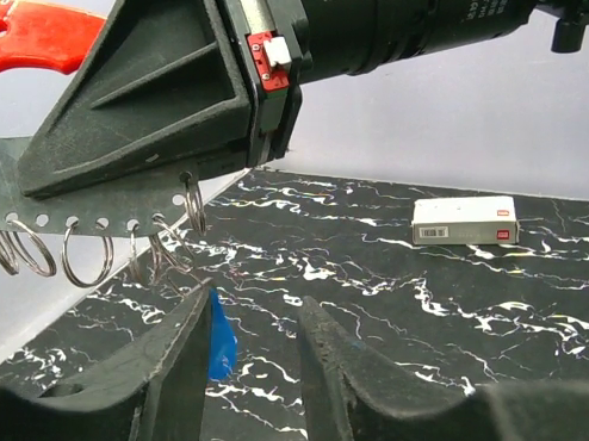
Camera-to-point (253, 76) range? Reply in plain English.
It's roughly 5.7 inches from the lens.
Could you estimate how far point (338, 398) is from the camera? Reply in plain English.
Close to 3.0 inches.
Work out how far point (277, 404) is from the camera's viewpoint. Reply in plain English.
Around 16.6 inches.
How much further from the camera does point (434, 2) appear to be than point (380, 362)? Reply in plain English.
Point (434, 2) is 3.5 inches farther back.
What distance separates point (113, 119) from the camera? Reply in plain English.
Point (113, 119) sits about 6.1 inches away.
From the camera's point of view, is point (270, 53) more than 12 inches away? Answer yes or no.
No.
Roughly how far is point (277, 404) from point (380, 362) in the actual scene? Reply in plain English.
About 14.3 inches apart.
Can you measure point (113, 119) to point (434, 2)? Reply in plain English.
Somewhere around 4.9 inches.
